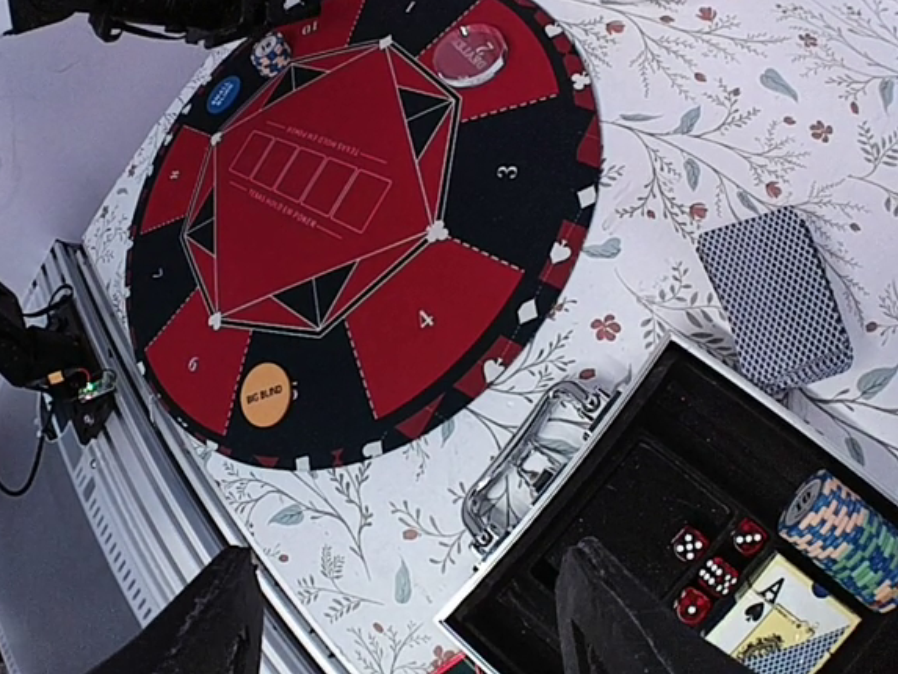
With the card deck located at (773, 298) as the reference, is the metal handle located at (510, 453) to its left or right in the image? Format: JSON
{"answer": "left"}
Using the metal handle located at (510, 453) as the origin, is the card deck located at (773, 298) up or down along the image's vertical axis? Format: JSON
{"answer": "up"}
